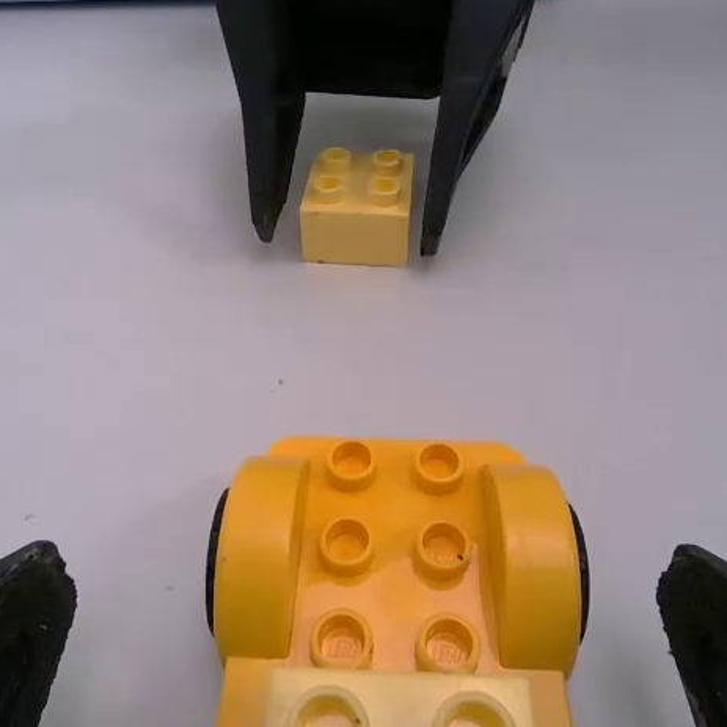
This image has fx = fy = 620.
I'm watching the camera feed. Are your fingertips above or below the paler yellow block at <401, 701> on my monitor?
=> Above.
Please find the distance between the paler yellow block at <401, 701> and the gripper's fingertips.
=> Roughly 2.4 cm.
